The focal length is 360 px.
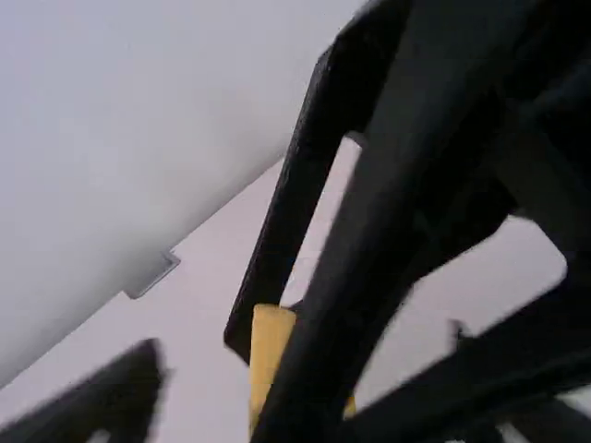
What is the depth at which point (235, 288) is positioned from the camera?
0.371 meters

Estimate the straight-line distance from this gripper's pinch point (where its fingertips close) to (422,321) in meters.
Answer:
0.226

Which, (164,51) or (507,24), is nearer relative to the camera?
(507,24)

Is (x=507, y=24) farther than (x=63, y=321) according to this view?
No

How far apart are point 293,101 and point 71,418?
1.736ft

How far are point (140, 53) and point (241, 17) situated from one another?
0.449ft

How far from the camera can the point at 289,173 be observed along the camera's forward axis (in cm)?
8.5

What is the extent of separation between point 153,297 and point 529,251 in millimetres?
374

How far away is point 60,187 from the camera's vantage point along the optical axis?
35.2cm

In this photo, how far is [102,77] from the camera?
13.72 inches

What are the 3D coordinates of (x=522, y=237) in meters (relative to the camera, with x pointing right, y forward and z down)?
(0.202, 0.330, 0.012)

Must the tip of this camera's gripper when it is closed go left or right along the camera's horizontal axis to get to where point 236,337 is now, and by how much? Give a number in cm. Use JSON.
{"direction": "left", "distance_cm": 1.7}

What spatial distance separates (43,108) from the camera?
1.060 feet

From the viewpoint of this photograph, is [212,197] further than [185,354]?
Yes

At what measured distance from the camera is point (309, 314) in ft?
0.152

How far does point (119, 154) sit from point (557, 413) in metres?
0.417

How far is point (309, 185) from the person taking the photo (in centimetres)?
8.7

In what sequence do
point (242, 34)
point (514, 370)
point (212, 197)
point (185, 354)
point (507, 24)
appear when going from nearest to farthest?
point (507, 24)
point (514, 370)
point (185, 354)
point (242, 34)
point (212, 197)

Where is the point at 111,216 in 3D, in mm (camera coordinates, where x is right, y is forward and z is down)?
(-213, 398, -10)

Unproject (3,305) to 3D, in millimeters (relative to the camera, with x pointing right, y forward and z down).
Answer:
(-293, 348, 78)

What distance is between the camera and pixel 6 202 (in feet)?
1.068

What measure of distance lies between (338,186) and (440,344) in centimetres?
23.2

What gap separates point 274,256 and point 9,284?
0.383m

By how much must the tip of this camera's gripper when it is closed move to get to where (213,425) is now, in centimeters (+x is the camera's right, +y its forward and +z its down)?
(-6.9, 17.8, 11.9)

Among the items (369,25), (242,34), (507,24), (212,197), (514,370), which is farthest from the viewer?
(212,197)

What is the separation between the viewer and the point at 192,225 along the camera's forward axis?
1.573ft

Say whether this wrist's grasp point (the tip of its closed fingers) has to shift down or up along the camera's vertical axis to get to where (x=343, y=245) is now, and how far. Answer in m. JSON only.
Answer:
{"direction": "up", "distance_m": 0.032}
